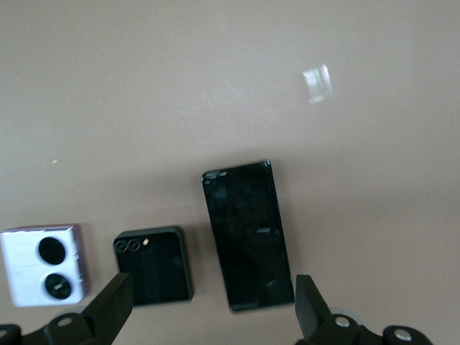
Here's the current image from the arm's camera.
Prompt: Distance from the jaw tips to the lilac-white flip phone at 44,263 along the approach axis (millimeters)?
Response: It's 123 mm.

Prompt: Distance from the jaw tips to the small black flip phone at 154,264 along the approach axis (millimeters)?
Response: It's 123 mm.

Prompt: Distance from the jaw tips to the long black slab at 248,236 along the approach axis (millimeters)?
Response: It's 114 mm.

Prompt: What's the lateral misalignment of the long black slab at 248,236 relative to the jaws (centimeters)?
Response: Maybe 2.6 cm to the right.

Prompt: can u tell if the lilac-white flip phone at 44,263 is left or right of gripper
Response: left

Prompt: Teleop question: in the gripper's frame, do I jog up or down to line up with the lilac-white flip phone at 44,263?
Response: It's down in the gripper's frame.

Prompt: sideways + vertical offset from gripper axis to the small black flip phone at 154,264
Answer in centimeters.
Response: The gripper should go 7.2 cm to the left and 4.2 cm down.

